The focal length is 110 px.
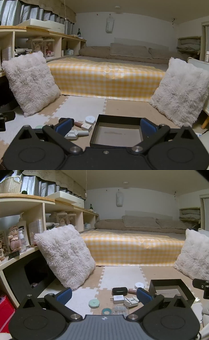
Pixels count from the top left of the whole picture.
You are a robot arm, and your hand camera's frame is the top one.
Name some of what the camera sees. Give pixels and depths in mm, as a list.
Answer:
- empty black box (116, 133): 423 mm

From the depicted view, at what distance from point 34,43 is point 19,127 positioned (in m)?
0.73

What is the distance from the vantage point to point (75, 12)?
5.950ft

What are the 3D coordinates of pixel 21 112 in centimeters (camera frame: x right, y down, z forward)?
(-53.6, 16.0, 50.4)

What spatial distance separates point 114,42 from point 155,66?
912 mm

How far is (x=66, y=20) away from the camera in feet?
5.13

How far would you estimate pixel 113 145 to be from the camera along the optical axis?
0.36m

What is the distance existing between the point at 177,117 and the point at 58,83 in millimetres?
833

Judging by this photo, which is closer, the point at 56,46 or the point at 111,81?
the point at 111,81

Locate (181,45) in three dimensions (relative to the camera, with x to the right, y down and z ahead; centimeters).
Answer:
(155.9, -83.9, 162.9)

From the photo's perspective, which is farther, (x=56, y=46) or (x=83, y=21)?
(x=83, y=21)

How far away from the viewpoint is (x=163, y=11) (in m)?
1.31

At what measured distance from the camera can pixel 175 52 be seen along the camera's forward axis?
1816 mm

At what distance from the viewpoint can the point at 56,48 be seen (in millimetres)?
1087

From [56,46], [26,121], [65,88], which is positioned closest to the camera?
[26,121]

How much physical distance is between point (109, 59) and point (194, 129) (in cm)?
153.6

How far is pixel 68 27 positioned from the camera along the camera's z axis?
5.813 ft

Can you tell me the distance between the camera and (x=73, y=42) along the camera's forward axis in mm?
1695
